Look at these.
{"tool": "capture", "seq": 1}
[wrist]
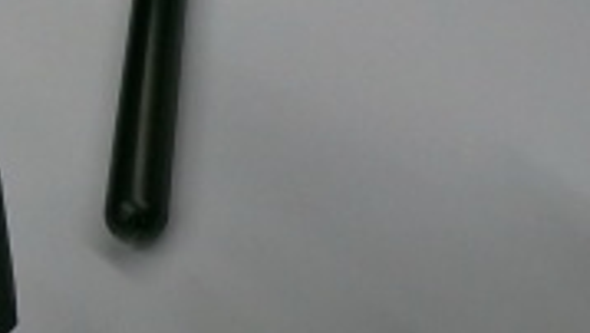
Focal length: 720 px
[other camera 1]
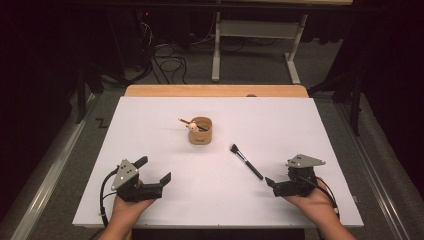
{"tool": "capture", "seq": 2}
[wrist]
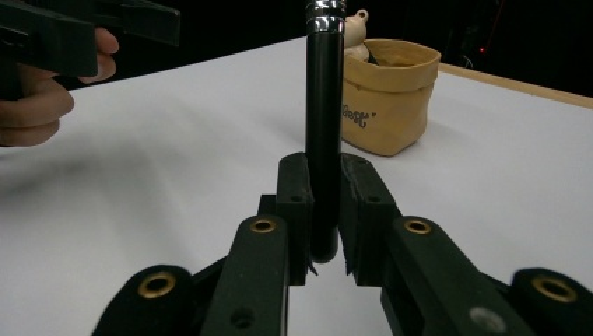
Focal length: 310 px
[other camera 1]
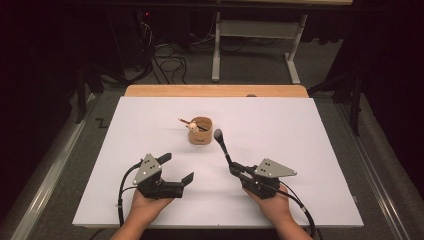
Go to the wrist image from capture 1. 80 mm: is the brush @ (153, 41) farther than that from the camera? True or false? True.
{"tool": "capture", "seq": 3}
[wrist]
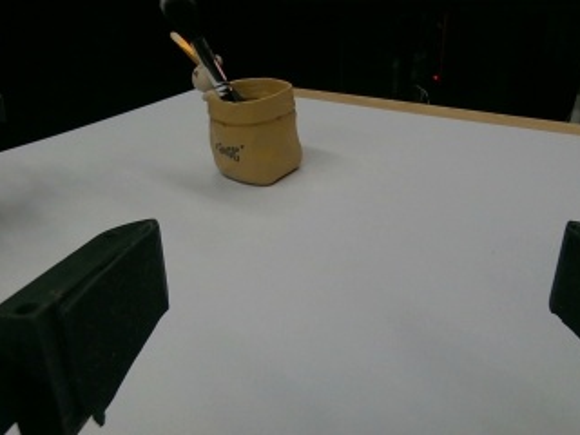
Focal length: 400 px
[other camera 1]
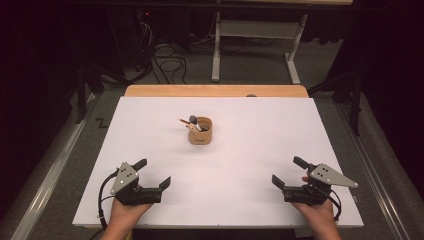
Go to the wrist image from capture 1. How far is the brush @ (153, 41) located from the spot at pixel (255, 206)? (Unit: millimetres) 40 mm.
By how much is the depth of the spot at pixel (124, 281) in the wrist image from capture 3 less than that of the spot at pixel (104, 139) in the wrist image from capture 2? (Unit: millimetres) 218 mm.
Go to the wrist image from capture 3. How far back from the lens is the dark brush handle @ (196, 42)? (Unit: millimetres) 337 mm.
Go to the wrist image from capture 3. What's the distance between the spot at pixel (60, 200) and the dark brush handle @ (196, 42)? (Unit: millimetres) 192 mm.
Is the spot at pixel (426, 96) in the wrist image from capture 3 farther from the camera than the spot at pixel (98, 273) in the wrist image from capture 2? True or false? True.
